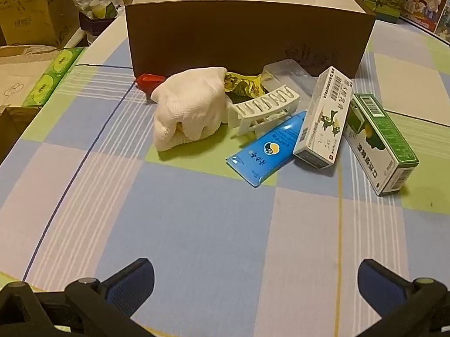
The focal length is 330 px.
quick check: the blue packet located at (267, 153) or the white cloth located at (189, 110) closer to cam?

The white cloth, by the look of it.

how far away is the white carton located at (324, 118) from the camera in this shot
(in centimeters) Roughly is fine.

The camera is 35 centimeters from the white carton located at (324, 118).

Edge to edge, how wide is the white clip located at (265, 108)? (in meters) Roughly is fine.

Something like 0.04 meters.

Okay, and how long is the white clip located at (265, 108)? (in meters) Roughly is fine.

Around 0.09 meters, longest side.

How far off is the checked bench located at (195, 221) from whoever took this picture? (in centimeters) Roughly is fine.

Estimated at 31 centimeters.

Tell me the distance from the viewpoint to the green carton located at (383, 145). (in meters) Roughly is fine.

Roughly 0.33 meters.

